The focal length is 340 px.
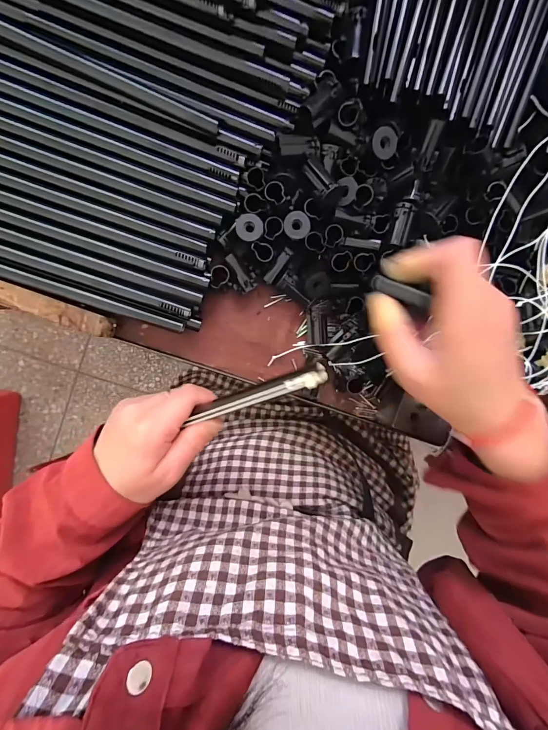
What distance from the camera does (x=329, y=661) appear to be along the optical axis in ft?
0.553

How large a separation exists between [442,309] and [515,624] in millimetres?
237

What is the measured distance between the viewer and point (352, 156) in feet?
0.911

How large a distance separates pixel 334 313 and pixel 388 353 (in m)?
0.113

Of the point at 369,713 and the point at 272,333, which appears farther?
the point at 272,333

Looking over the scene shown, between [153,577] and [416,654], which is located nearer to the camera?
[416,654]

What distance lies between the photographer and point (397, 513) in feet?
1.321

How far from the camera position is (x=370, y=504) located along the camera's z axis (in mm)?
348

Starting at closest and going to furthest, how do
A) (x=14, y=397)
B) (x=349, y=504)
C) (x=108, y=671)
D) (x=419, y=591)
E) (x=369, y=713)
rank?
1. (x=108, y=671)
2. (x=369, y=713)
3. (x=419, y=591)
4. (x=349, y=504)
5. (x=14, y=397)

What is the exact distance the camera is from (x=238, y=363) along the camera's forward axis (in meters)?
0.316

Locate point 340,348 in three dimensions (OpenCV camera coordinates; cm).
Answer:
(6.2, -1.5, 31.2)

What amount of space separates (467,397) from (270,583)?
0.523ft

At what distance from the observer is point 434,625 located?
22.0cm

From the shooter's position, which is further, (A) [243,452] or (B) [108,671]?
(A) [243,452]

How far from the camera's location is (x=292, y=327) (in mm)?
318

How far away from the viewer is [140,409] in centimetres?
23.4

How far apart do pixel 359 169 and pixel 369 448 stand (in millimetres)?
304

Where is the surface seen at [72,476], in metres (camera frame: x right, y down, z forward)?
(-0.146, 0.080, 0.244)

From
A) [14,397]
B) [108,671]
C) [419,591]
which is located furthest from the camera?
[14,397]

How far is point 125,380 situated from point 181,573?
890mm

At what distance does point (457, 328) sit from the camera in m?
0.181

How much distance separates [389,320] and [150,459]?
0.594 feet

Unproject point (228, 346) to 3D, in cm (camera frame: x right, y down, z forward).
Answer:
(-4.2, -1.7, 31.4)
